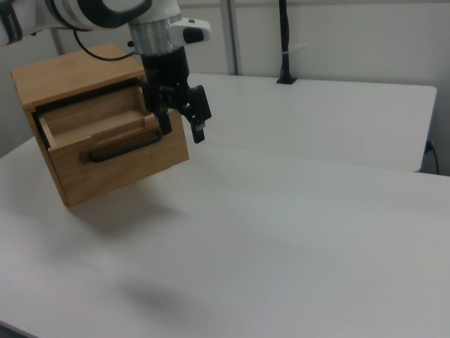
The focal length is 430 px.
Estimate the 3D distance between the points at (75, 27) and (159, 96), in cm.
17.6
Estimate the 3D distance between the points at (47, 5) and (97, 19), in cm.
10.7
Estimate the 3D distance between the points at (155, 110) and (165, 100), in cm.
4.4
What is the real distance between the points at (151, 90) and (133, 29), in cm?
13.8
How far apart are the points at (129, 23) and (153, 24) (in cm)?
5.1
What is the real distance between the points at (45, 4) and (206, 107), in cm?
28.9
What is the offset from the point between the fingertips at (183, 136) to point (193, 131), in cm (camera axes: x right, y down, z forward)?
2.3, -0.6, -4.9
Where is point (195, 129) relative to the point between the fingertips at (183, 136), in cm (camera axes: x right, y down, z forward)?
2.7, -0.9, -4.9
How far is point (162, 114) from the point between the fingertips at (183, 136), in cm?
6.0
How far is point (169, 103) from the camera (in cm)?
76.1
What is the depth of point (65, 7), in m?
0.604
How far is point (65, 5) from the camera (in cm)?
60.2
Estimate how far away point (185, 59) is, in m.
0.721
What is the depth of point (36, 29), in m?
0.647
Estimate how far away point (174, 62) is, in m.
0.702
